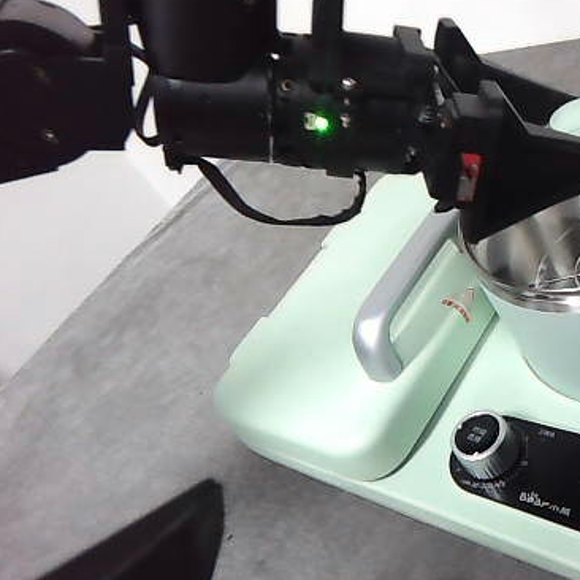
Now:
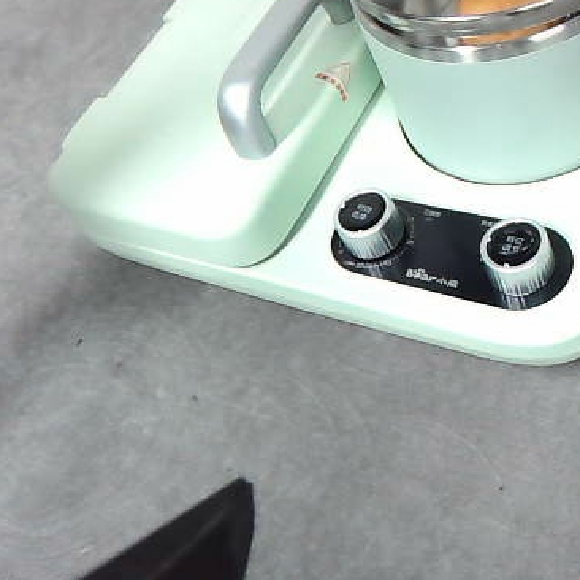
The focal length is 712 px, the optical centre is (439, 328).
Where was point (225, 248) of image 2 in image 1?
[353, 463]
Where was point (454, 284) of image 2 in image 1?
[566, 512]
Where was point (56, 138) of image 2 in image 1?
[229, 344]
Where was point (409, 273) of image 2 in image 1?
[522, 496]
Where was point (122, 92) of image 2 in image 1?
[281, 314]
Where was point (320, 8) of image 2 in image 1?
[447, 244]
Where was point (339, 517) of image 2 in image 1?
out of view
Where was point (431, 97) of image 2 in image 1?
[540, 332]
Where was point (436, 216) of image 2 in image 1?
[551, 436]
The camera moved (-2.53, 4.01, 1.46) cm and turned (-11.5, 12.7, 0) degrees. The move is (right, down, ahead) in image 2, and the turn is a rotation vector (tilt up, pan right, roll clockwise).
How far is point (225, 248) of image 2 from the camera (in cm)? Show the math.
In image 1: (353, 463)
Lens distortion: small
With the camera's turn undone = (353, 463) rotated by (11.5, -12.7, 0) degrees = (188, 321)
Parallax in y = 321 - 248 = 73 px
Pixels from centre = 321 - 328 = -7 px
Depth = (focal length * move down - pixels from centre * move ahead) / parallax = (712 * 4.01 - (-7) * 1.46) / 73 = (2855.12 - (-10.22)) / 73 = 2865.34 / 73 = 39.3 cm
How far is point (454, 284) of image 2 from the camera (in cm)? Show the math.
In image 1: (566, 512)
Lens distortion: small
With the camera's turn undone = (566, 512) rotated by (11.5, -12.7, 0) degrees = (405, 363)
Parallax in y = 363 - 284 = 79 px
Pixels from centre = 363 - 328 = 35 px
Depth = (focal length * move down - pixels from centre * move ahead) / parallax = (712 * 4.01 - 35 * 1.46) / 79 = (2855.12 - 51.1) / 79 = 2804.02 / 79 = 35.5 cm
